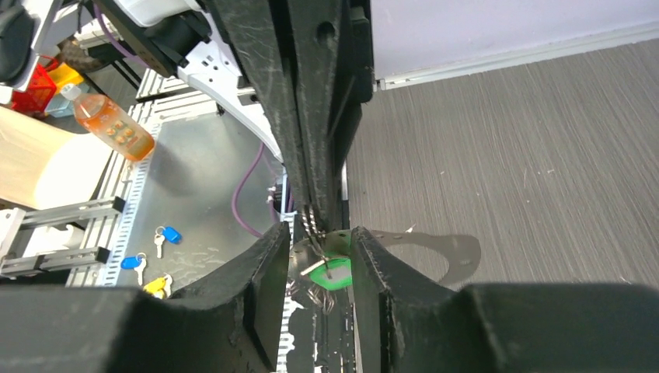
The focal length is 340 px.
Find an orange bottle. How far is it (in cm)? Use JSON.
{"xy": [102, 116], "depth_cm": 67.5}
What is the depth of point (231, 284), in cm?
8.0
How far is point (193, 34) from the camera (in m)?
0.444
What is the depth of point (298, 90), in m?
0.138
